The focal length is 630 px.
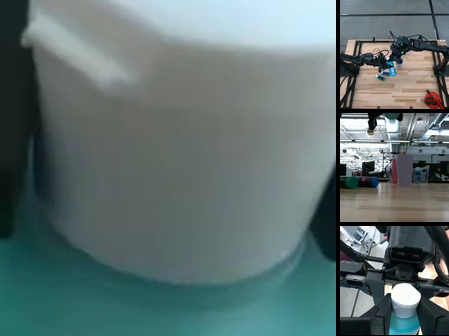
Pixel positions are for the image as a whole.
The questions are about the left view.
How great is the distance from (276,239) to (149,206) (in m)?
0.01

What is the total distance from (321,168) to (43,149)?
0.075 feet

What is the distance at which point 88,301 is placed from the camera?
5.5cm

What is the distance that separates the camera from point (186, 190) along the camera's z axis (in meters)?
0.05

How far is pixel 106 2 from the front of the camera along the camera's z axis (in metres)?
0.04

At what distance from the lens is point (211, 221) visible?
2.02 inches

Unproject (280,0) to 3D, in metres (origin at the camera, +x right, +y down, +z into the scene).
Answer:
(0.008, -0.012, 0.048)

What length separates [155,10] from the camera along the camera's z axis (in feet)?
0.15

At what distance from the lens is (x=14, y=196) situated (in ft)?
0.18

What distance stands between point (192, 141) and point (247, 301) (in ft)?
0.06

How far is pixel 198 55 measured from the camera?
4.3 cm

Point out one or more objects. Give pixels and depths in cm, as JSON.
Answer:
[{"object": "bottle", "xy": [167, 248], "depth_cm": 5.3}]

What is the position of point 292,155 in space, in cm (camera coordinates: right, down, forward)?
(0.9, -0.1, 4.9)

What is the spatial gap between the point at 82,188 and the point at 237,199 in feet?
0.04

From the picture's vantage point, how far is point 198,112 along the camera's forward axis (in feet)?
0.15
